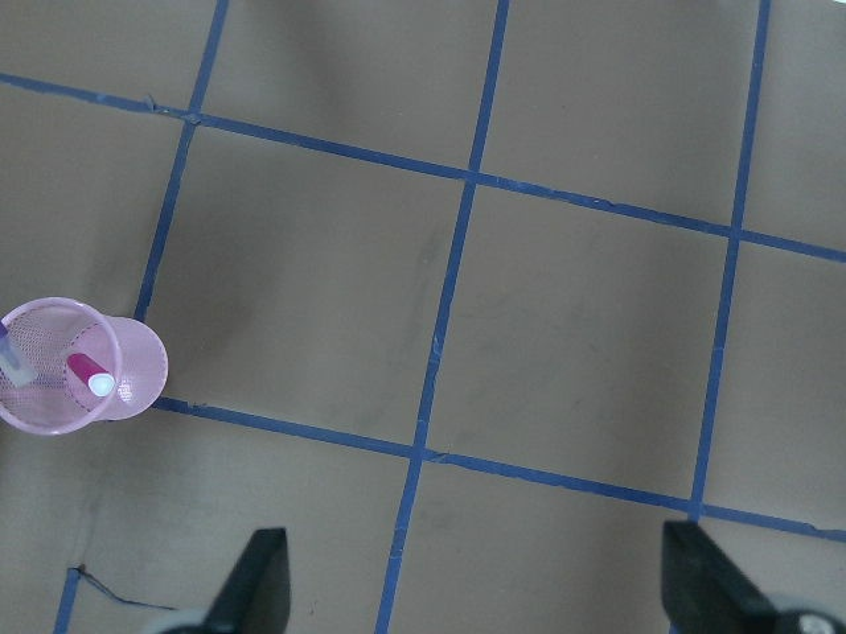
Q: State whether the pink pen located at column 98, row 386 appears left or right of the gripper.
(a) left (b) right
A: (a)
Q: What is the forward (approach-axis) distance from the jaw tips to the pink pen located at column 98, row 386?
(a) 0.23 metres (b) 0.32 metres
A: (a)
